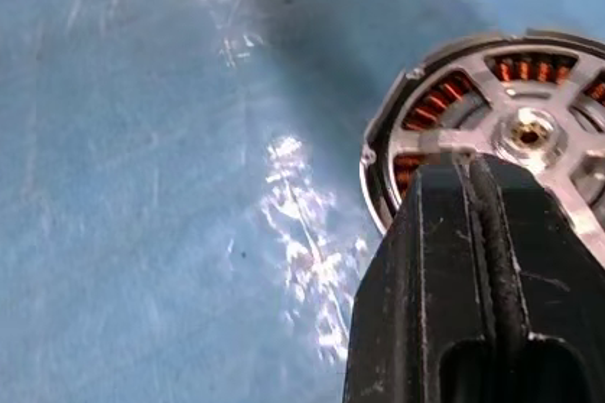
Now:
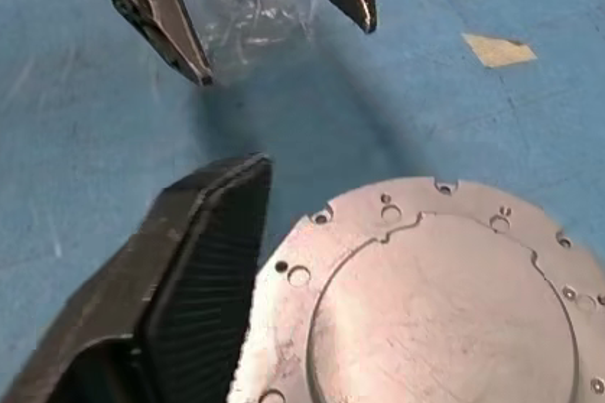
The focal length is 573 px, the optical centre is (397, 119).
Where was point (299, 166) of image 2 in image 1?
[357, 44]
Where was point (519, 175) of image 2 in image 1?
[559, 25]
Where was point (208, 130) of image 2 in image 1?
[265, 26]
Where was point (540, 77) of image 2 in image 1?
out of view
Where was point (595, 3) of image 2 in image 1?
out of view
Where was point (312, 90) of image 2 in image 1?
out of view
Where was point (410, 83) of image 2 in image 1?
out of view
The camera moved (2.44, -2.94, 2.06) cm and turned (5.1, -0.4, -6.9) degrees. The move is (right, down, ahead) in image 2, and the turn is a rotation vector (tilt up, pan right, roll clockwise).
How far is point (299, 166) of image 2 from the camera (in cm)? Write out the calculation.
Same point in image 1: (357, 44)
Lens distortion: small
Without the rotation = (357, 44) rotated by (-5.1, 0.4, 6.9) degrees = (367, 91)
Shift in y = 91 - 166 = -75 px
Pixels from centre = 91 - 119 = -28 px
Depth = (focal length * move down - pixels from centre * move ahead) / shift = (573 * (-2.94) - (-28) * 2.06) / (-75) = (-1684.62 - (-57.68)) / (-75) = -1626.94 / (-75) = 21.7 cm
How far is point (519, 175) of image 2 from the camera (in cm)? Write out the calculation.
Same point in image 1: (559, 25)
Lens distortion: small
Without the rotation = (559, 25) rotated by (-5.1, 0.4, 6.9) degrees = (569, 97)
Shift in y = 97 - 175 = -78 px
Pixels from centre = 97 - 119 = -22 px
Depth = (focal length * move down - pixels from centre * move ahead) / shift = (573 * (-2.94) - (-22) * 2.06) / (-78) = (-1684.62 - (-45.32)) / (-78) = -1639.3 / (-78) = 21.0 cm
